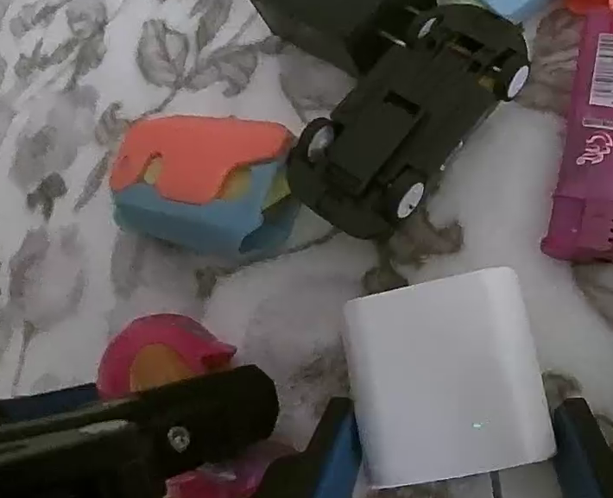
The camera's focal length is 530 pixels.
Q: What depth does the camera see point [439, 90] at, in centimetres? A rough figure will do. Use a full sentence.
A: In this image, the depth of point [439, 90] is roughly 13 centimetres.
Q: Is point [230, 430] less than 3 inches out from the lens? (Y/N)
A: N.
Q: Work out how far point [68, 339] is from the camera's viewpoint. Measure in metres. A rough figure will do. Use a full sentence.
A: In this image, the depth of point [68, 339] is roughly 0.19 metres.
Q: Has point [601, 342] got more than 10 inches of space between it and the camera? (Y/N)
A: N.
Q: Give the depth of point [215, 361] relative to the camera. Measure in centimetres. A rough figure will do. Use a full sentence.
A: Point [215, 361] lies at roughly 14 centimetres from the camera.
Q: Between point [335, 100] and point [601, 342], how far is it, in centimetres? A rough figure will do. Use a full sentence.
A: The segment joining point [601, 342] and point [335, 100] has a length of 11 centimetres.
